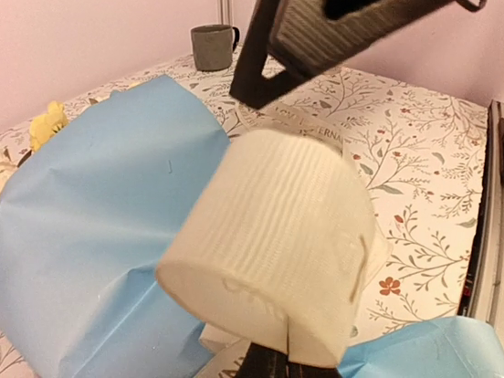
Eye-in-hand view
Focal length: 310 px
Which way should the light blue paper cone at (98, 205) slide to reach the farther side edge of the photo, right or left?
right
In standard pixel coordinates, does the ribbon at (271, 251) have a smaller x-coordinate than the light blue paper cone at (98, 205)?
no
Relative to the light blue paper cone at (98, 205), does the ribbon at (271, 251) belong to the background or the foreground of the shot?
the foreground
